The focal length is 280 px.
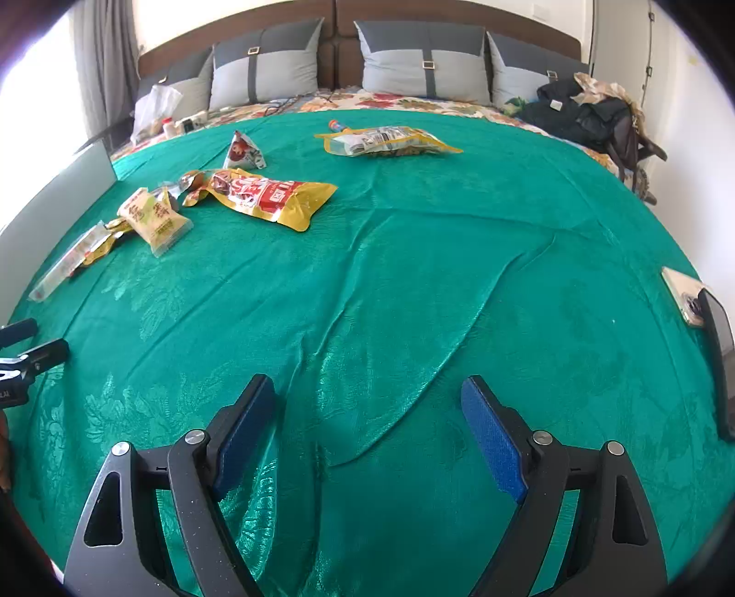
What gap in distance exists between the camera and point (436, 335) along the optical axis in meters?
0.14

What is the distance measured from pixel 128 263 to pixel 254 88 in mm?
1213

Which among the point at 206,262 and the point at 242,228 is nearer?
the point at 206,262

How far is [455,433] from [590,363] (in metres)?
0.09

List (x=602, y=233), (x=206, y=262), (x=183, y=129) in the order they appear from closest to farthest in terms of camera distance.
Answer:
(x=206, y=262), (x=602, y=233), (x=183, y=129)

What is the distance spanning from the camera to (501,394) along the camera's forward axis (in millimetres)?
114

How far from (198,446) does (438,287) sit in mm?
137

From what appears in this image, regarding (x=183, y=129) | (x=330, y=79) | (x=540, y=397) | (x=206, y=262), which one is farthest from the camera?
(x=330, y=79)

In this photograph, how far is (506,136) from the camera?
1.204 feet

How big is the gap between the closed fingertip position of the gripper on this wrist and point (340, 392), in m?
0.02

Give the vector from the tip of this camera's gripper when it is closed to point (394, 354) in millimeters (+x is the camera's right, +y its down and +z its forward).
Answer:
(13, -13, 0)

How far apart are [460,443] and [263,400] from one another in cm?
8.1

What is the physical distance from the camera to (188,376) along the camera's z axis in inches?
4.79

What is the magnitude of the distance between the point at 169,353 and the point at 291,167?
22.3cm

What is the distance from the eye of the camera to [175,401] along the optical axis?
112 mm

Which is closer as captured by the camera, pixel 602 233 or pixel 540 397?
pixel 540 397

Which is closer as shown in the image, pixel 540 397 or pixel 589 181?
pixel 540 397

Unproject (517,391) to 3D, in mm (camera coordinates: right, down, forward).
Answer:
(72, 41, 114)

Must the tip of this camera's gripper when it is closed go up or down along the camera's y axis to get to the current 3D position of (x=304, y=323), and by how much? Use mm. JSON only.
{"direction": "up", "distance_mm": 27}

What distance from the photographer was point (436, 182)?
0.24 m

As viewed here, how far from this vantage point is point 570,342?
128mm

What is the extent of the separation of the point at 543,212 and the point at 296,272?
8.65 inches

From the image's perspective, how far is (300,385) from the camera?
12.0 centimetres

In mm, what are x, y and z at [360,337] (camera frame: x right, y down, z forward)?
(-2, 16, 136)

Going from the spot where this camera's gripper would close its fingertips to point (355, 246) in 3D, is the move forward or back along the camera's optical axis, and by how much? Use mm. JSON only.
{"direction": "forward", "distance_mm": 49}

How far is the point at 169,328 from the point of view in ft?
0.46

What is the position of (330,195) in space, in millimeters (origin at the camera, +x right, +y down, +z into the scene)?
(-27, -90, 222)
